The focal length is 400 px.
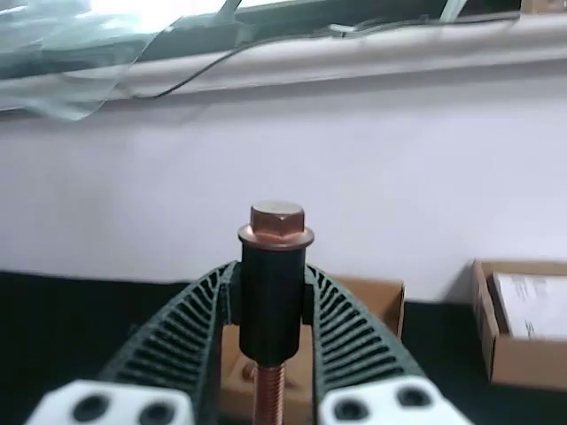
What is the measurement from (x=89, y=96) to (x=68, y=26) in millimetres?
92

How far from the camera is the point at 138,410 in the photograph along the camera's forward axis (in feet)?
0.230

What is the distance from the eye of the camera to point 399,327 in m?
0.386

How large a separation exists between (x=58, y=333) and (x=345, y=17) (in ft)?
1.549

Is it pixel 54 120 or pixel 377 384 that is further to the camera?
pixel 54 120

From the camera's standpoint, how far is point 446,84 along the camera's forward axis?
0.355 meters

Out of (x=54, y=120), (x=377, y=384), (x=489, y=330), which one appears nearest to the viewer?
(x=377, y=384)

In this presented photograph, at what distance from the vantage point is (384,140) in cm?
38.8

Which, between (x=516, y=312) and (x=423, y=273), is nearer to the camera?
(x=516, y=312)

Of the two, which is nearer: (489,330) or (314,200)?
(489,330)

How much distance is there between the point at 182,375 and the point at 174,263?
455 millimetres

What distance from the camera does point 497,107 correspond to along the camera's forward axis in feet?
1.155

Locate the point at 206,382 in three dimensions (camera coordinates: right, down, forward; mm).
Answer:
(-18, 36, 85)

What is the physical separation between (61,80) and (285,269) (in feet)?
1.456

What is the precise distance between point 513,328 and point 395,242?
5.31 inches

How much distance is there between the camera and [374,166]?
401 mm

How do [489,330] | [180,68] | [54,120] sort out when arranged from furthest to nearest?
[54,120]
[180,68]
[489,330]

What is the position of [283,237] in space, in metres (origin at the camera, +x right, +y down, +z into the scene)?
(-0.003, 0.007, 0.115)

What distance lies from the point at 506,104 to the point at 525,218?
4.32 inches

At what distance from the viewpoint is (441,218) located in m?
0.402

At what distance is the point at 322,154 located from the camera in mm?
411

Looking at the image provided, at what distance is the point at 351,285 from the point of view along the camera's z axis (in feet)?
1.362

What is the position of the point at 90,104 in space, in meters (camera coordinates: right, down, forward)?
(-0.228, -0.123, 0.453)
